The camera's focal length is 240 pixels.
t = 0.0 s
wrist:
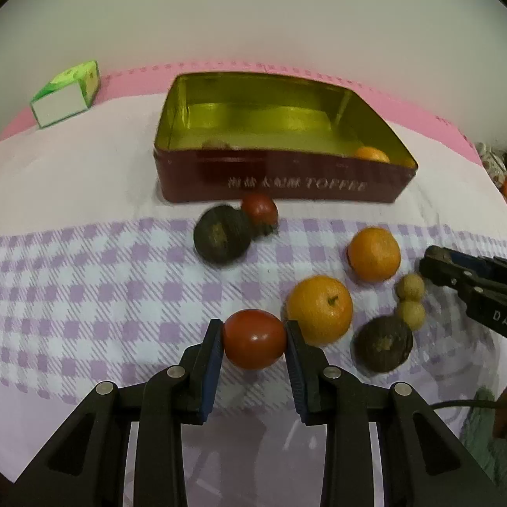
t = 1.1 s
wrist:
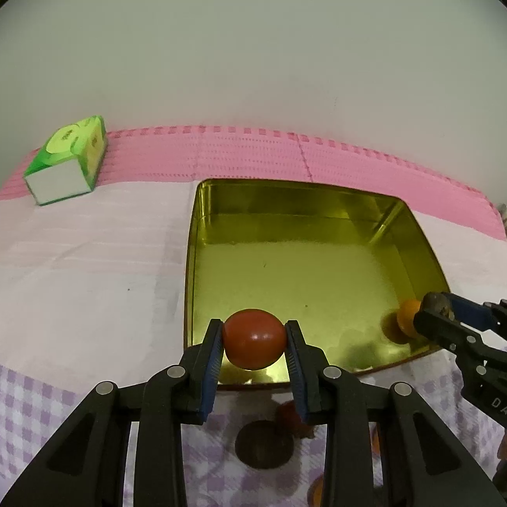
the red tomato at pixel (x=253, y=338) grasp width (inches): 1.2
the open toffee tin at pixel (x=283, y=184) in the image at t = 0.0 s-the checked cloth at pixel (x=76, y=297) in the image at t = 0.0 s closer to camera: checked cloth
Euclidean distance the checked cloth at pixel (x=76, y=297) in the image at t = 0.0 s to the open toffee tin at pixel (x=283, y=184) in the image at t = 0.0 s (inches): 7.0
